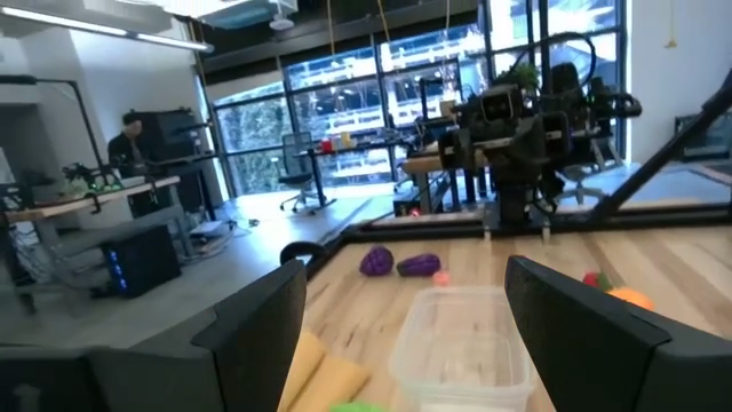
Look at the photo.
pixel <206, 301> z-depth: 272.7cm
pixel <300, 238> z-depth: 388.5cm
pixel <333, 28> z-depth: 426.7cm
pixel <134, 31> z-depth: 377.9cm
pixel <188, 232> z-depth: 388.7cm
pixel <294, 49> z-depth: 445.2cm
